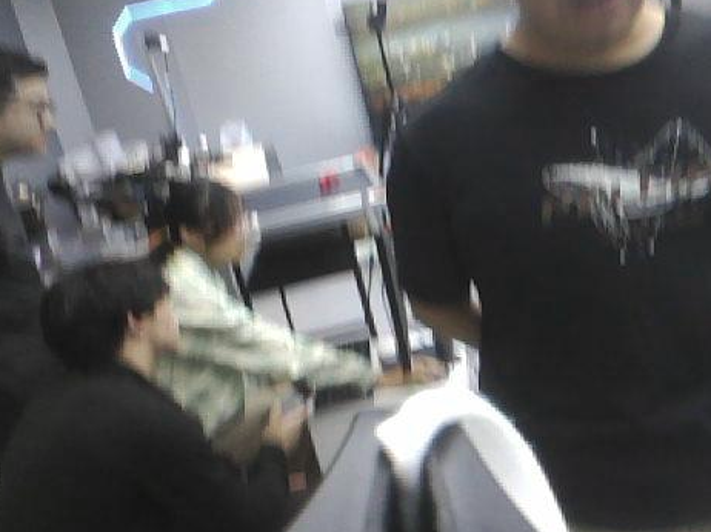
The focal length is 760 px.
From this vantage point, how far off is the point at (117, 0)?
Approximately 3.91 m
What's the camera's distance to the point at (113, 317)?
Approximately 1.32 m
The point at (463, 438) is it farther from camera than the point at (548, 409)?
No
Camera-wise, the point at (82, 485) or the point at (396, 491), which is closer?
The point at (396, 491)
